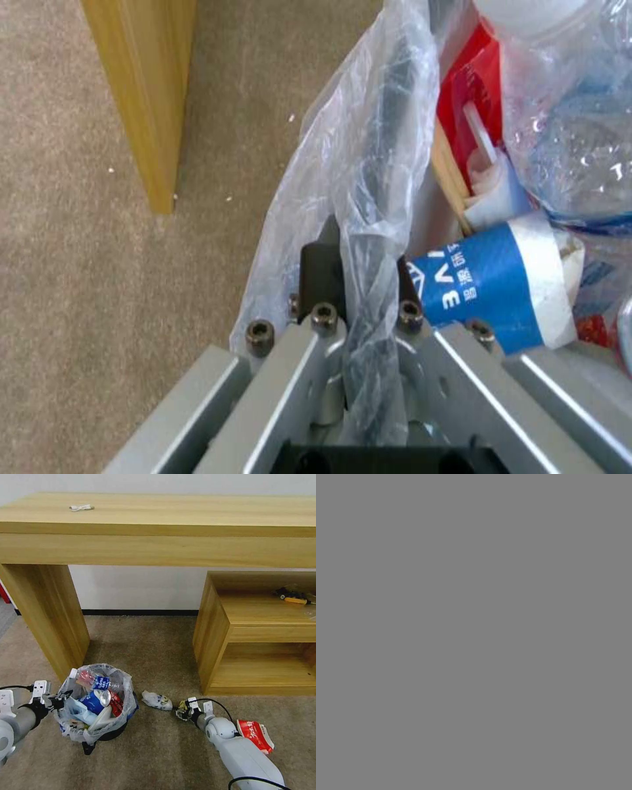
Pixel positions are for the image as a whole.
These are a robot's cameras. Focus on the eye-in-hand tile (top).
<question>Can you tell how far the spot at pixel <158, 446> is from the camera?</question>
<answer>6.1 cm</answer>
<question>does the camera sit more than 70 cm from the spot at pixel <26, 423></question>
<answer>no</answer>
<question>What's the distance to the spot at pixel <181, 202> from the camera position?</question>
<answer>44.2 cm</answer>
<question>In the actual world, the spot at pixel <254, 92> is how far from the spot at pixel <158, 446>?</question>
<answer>52.2 cm</answer>
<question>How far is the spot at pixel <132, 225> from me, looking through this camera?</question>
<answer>41.6 cm</answer>
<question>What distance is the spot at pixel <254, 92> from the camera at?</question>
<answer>53.2 cm</answer>
